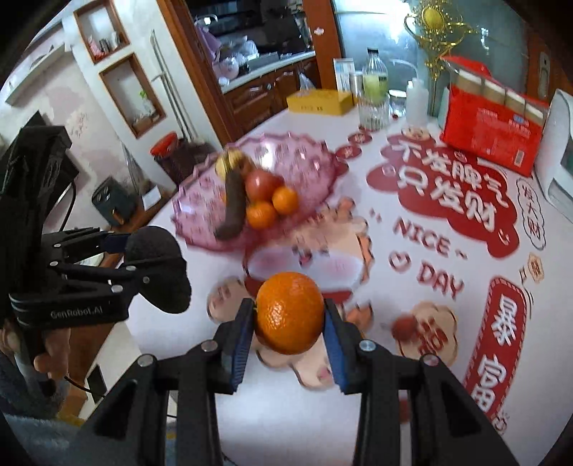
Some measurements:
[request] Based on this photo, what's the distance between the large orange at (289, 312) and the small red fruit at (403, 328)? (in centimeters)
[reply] 16.6
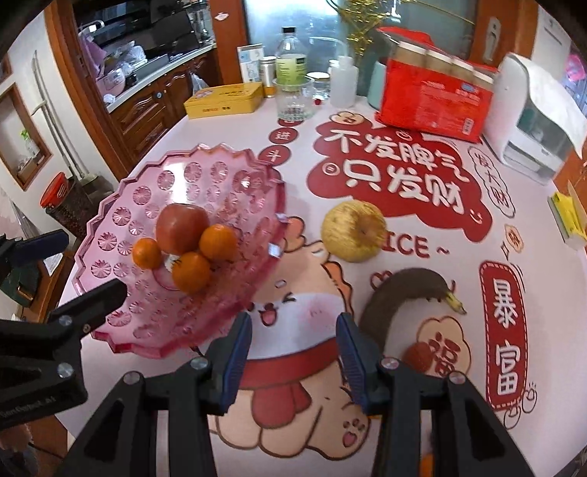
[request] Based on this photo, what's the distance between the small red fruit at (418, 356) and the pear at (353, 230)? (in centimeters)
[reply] 13.8
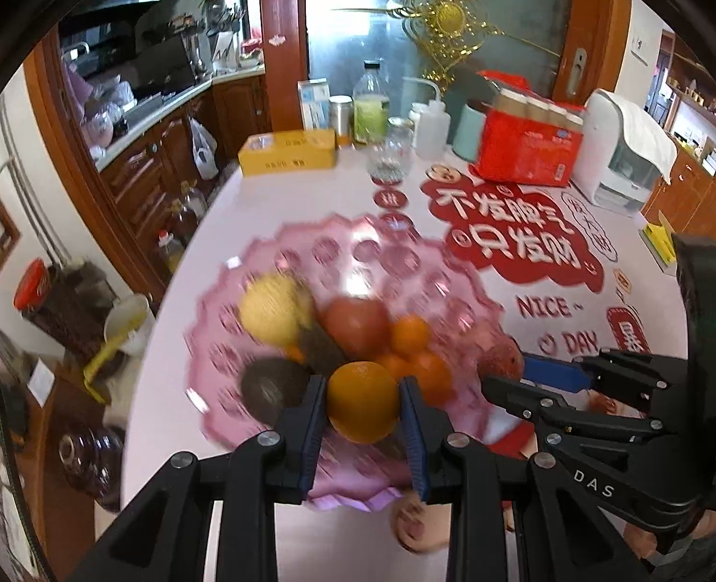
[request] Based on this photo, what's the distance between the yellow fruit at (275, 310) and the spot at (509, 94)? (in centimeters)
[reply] 53.0
